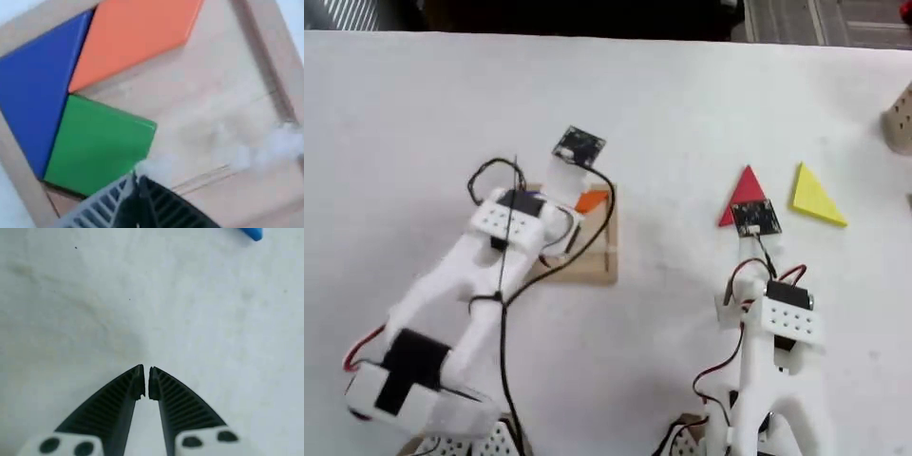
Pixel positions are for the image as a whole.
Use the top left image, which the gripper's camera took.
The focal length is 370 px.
Q1. Would the green square seen at 97,142 make it through a 1 centimeter-wide passage? Answer yes or no.
A1. no

